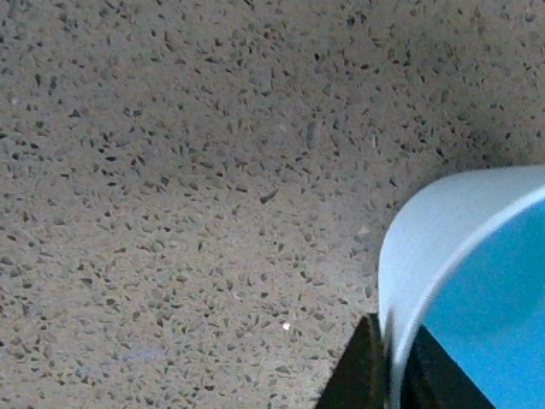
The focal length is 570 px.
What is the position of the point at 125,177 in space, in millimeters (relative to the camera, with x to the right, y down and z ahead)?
(-41, -7, 166)

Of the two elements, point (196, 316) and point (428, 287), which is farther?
point (196, 316)

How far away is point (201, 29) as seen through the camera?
16.3 cm

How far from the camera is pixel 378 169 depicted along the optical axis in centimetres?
16.5

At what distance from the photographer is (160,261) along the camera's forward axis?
0.17 m

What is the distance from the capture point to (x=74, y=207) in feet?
0.55

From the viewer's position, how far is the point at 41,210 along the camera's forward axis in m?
0.17

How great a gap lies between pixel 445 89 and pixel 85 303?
12.1 cm

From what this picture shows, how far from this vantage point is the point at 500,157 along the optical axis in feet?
0.54

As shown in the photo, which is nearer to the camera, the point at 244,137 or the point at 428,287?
the point at 428,287

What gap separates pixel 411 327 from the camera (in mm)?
80

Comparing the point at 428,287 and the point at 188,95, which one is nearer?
the point at 428,287

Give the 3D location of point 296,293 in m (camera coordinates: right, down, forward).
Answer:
(0.007, 0.027, 0.168)

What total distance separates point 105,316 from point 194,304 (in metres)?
0.03

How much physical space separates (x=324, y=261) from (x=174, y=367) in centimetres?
5.4

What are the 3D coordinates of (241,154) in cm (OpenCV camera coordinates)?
(-0.9, -1.4, 16.5)

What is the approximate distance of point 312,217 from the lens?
0.545ft

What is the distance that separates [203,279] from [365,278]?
0.05m

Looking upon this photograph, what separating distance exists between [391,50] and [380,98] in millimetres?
14

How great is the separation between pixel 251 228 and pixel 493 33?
0.09 meters

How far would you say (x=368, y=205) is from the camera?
16.6 centimetres
